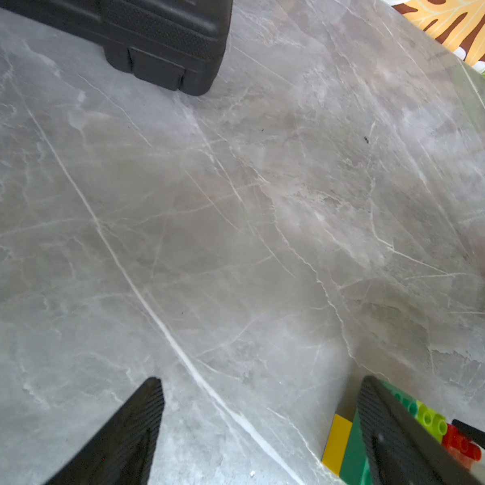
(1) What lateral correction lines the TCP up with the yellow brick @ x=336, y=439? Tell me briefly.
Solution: 5.4 cm right.
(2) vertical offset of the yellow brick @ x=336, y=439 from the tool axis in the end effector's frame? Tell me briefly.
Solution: Moving 12.1 cm down aligns it.
